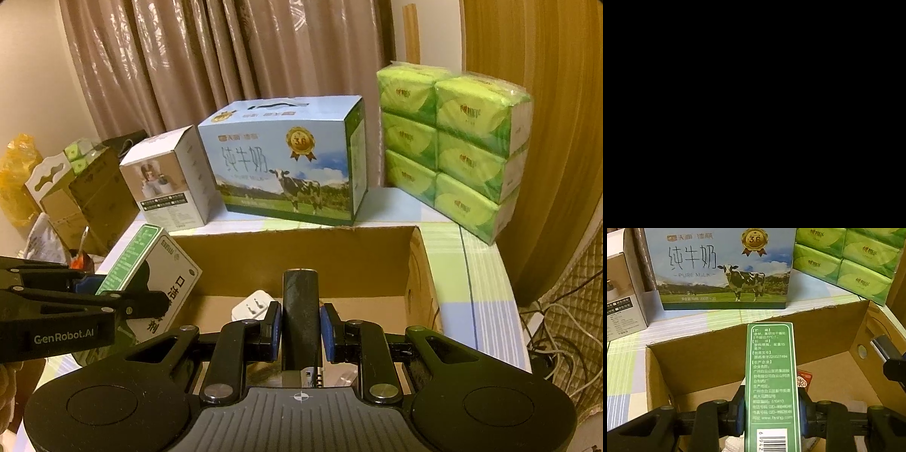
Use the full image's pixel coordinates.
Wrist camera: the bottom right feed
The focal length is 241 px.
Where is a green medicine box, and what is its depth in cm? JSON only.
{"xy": [770, 386], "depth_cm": 12.9}
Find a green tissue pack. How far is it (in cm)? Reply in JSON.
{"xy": [850, 242], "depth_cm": 49.2}
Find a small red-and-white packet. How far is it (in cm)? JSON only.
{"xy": [804, 379], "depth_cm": 38.8}
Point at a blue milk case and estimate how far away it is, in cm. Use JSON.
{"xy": [725, 258], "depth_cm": 41.6}
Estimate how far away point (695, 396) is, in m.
0.359
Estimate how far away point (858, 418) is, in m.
0.095
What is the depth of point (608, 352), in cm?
39.8
